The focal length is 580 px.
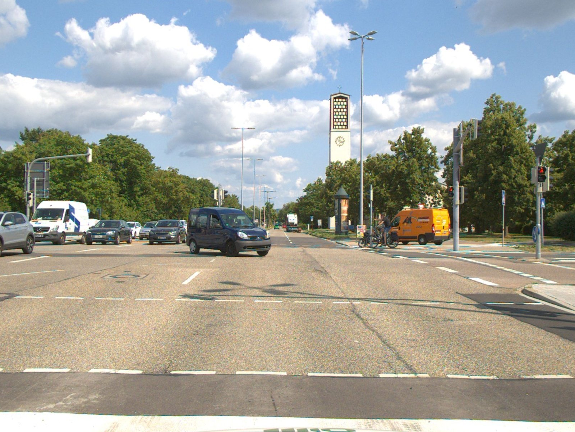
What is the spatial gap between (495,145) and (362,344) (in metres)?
52.6

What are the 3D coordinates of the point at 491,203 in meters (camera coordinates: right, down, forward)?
(19.25, -1.11, 55.08)

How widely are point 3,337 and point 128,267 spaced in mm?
9720

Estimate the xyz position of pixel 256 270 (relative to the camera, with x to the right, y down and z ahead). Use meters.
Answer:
(-0.85, 1.41, 15.67)

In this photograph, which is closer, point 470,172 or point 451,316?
point 451,316

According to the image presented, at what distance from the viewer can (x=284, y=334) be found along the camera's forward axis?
7.57m

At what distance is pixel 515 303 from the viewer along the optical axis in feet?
34.0

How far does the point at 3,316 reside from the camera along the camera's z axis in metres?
8.55

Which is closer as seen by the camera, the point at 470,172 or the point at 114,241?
the point at 114,241

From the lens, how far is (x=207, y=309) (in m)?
9.27

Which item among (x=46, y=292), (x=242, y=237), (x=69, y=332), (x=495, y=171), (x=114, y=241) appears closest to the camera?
(x=69, y=332)

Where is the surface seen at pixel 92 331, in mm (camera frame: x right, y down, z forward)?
(-2504, 1409, 7442)

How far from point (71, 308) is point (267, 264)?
8907mm

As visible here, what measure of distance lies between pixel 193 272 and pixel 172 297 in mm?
4340

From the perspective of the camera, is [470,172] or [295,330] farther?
[470,172]

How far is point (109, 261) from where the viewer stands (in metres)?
18.3

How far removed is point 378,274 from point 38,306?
8414 mm

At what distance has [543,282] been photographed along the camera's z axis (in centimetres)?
1271

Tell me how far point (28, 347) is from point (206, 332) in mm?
2129

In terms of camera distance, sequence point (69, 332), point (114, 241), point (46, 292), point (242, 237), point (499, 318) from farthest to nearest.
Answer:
point (114, 241)
point (242, 237)
point (46, 292)
point (499, 318)
point (69, 332)

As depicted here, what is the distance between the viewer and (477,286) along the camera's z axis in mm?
12653

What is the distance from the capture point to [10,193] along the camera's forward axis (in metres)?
61.3

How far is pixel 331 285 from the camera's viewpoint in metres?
12.8
